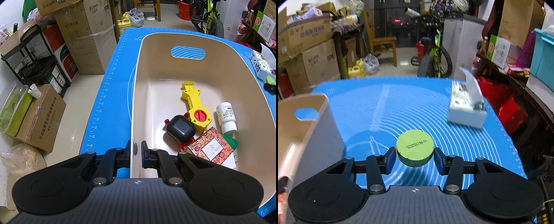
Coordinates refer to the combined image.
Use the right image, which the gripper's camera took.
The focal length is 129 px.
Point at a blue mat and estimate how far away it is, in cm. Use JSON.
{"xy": [381, 107], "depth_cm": 33.6}
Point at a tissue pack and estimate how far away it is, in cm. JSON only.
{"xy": [466, 110], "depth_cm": 26.4}
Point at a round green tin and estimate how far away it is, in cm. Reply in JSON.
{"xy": [415, 145], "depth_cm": 12.6}
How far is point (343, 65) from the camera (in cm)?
100.3
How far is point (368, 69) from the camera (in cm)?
146.5
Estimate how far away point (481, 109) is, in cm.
25.9
